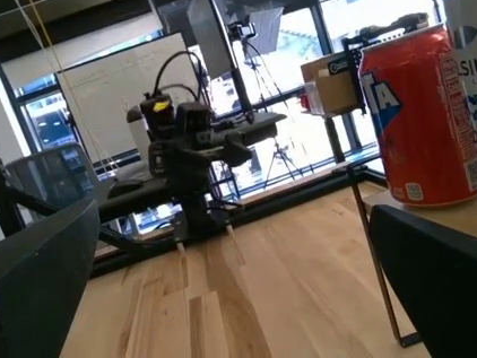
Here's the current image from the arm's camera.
Q: Horizontal and vertical move so the jaws point at the red canned beverage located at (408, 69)? Use centimeters. Digits only. Count right and down as positive.
A: 12.1, -2.4
Q: Would the gripper still be short of the red canned beverage after advancing 30 cm in the direction it points? Return a boolean.
A: False
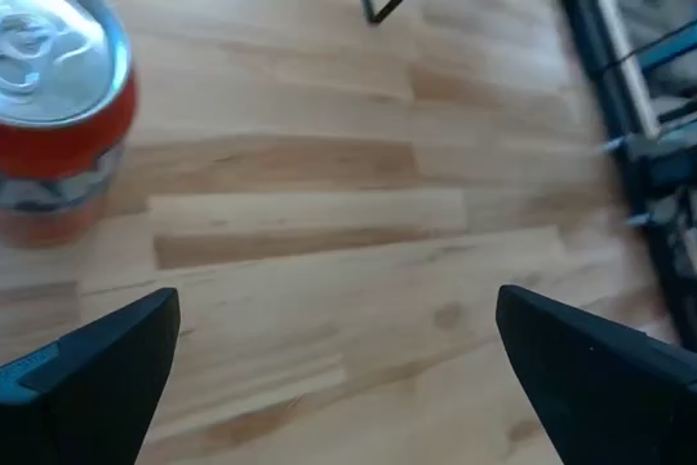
Q: Horizontal and vertical move so the jaws point at the can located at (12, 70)? Use centimeters. Digits only. Count right and down as positive.
A: -8.9, -5.9
Q: Would the gripper still be short of the can after advancing 1 cm in the direction it points? Return a boolean.
A: True
